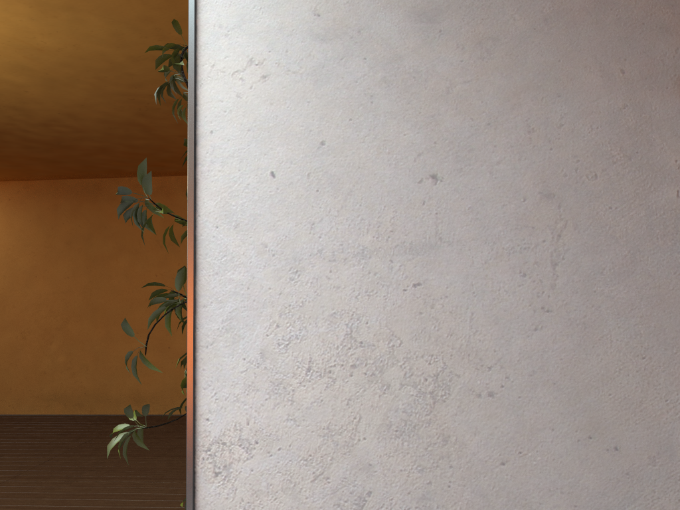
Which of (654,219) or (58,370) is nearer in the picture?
(654,219)

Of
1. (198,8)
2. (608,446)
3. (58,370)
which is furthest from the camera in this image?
(58,370)

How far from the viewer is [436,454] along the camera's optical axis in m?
1.50

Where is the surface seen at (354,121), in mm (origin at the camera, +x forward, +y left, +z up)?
(1579, -38, 357)

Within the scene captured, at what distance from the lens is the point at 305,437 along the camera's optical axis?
1529 mm

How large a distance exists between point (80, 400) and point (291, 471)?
6800 millimetres

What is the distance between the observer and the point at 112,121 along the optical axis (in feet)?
17.1

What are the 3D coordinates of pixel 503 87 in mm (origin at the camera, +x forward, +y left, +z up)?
(1554, -432, 443)

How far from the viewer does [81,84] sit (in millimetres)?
4315

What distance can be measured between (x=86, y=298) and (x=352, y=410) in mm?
6813

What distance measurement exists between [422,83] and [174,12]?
221 centimetres

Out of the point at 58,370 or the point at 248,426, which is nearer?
the point at 248,426

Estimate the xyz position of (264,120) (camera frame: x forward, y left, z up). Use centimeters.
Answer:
(160, 20, 36)

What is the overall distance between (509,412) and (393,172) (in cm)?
68

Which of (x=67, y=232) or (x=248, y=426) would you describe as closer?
(x=248, y=426)

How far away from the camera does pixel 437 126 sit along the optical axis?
1561 millimetres

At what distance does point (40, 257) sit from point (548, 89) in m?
7.50

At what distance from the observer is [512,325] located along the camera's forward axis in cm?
151

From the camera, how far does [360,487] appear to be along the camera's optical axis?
1509 millimetres

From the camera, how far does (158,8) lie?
321 centimetres

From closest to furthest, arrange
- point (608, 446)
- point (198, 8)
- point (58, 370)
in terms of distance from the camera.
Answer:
point (608, 446) → point (198, 8) → point (58, 370)

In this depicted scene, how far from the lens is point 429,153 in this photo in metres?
1.56

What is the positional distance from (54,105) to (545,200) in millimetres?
4431
